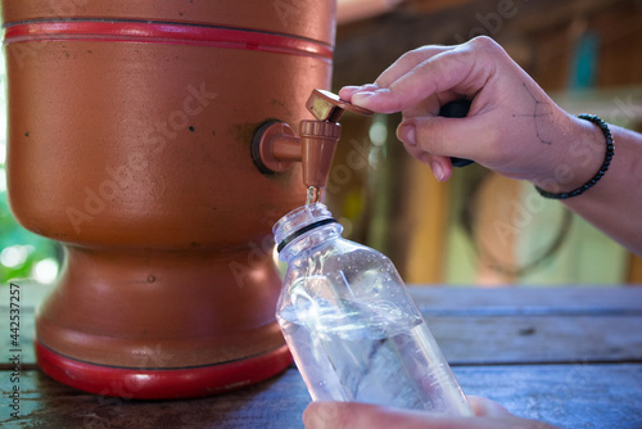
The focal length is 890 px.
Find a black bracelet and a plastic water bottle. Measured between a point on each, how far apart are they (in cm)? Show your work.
Black bracelet: at (601, 168), depth ≈ 62.1 cm
Plastic water bottle: at (356, 321), depth ≈ 52.2 cm
Offset across the image ≈ 19.9 cm
Depth offset = 62.1 - 52.2 = 9.9 cm
Distance = √(offset across the image² + depth offset²) = √(19.9² + 9.9²) = 22.2 cm
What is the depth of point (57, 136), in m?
0.544
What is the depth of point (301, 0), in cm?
56.4
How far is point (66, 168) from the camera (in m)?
0.543
